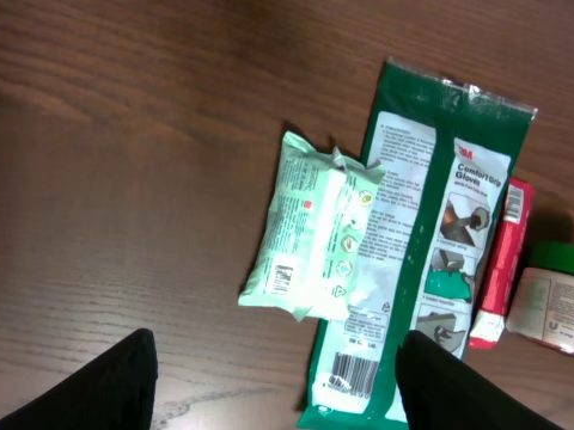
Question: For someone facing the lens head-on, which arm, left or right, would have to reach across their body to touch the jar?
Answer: Right

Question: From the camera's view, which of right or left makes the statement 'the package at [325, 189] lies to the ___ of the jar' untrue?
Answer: Right

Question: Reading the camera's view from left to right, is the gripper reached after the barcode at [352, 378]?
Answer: No

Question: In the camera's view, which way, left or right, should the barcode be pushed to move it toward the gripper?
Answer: Left

